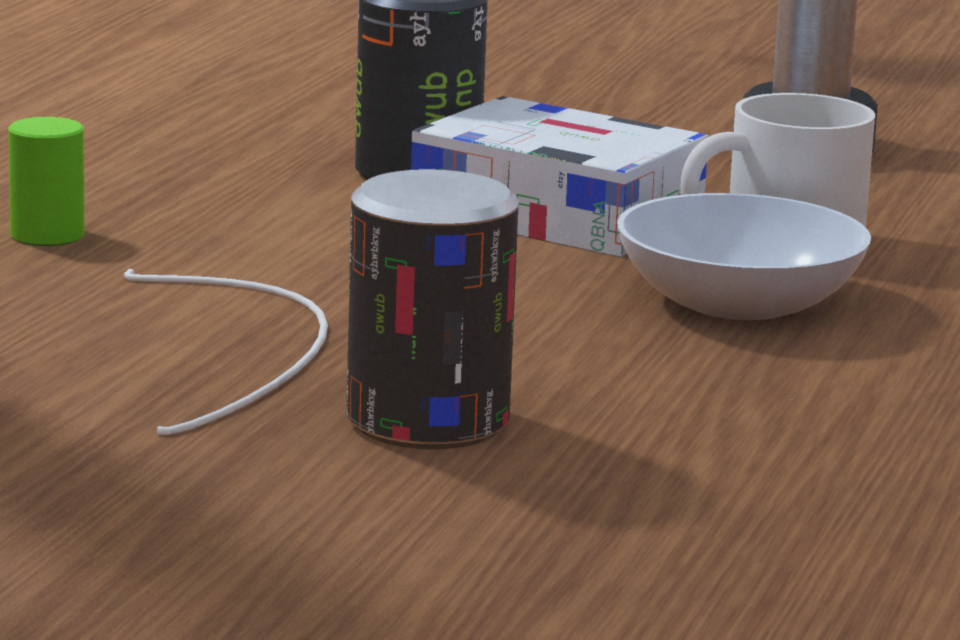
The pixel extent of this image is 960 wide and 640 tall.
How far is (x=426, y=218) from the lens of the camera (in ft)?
4.130

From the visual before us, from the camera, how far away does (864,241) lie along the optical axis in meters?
1.482

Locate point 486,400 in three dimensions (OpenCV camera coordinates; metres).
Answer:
(0.003, 0.036, 1.295)

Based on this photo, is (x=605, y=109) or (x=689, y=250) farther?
(x=605, y=109)

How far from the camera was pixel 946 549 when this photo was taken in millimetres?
1210

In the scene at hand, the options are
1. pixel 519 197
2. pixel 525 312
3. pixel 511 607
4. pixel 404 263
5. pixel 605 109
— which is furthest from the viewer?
pixel 605 109

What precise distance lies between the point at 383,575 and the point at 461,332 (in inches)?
5.94

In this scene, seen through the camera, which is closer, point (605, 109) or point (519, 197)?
point (519, 197)

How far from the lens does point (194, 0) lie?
2.122 m

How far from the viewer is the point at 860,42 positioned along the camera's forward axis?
2072 millimetres

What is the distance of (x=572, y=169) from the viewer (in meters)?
1.574

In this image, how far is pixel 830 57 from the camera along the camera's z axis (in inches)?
68.94

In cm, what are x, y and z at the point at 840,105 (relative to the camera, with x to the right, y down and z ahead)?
(19.8, -11.8, 160.7)

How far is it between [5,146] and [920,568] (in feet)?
2.440

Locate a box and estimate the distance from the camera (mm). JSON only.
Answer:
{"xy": [561, 165], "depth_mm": 1577}

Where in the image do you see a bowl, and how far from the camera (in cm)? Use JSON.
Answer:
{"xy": [745, 243], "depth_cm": 154.9}

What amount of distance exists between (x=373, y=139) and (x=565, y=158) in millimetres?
148

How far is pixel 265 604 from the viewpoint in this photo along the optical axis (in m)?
1.134

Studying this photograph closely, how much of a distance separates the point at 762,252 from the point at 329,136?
13.69 inches
